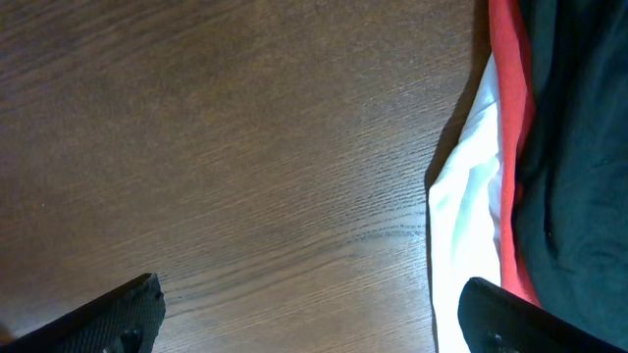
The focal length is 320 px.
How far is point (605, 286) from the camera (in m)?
0.226
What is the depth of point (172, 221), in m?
0.215
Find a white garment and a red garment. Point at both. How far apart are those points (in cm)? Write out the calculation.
White garment: at (465, 190), depth ≈ 21.2 cm
Red garment: at (508, 37), depth ≈ 17.3 cm
Gap in the image plane ≈ 8.6 cm
Depth gap = 21.2 - 17.3 = 3.9 cm
Total distance = sqrt(gap in the image plane^2 + depth gap^2) = sqrt(8.6^2 + 3.9^2) = 9.4 cm
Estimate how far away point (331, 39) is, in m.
0.185
